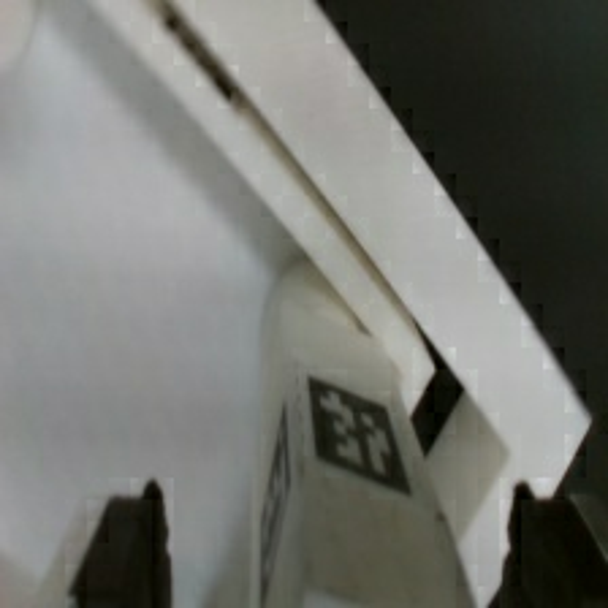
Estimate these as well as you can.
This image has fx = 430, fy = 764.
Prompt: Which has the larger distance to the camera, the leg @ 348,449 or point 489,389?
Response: The more distant is point 489,389.

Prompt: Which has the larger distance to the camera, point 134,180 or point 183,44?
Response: The more distant is point 134,180.

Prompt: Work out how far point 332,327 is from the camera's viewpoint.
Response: Looks like 12.1 cm.

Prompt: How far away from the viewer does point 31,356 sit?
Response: The depth is 13.9 cm.

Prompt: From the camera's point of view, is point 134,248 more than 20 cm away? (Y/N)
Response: N

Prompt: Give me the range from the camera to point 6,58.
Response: It's about 12.0 cm away.

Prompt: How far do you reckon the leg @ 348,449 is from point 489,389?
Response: About 6.6 cm.

